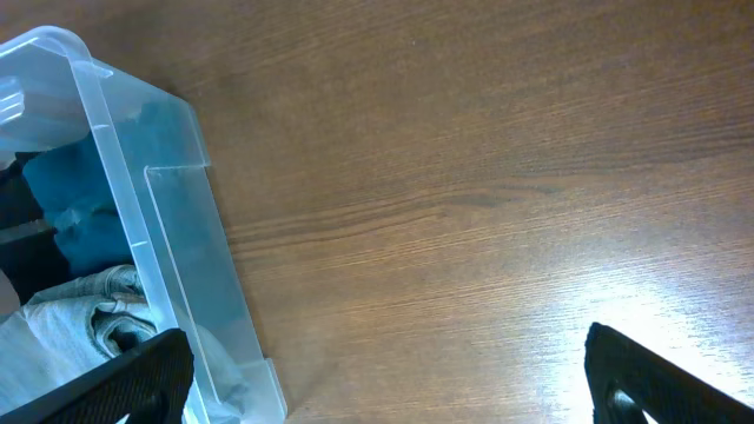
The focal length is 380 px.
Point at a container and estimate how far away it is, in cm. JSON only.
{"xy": [68, 95], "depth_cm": 31.1}
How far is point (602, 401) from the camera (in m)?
0.09
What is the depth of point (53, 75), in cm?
28.2
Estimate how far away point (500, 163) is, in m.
0.34
